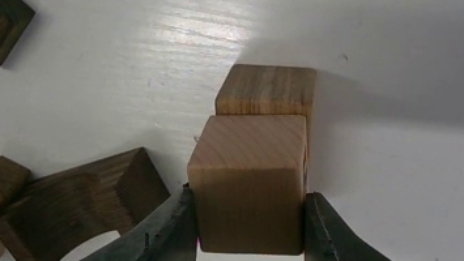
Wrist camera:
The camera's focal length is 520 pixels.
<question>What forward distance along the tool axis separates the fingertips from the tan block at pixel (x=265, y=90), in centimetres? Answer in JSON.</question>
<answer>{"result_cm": 3.3}</answer>
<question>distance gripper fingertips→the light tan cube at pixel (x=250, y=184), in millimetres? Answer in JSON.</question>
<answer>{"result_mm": 17}</answer>
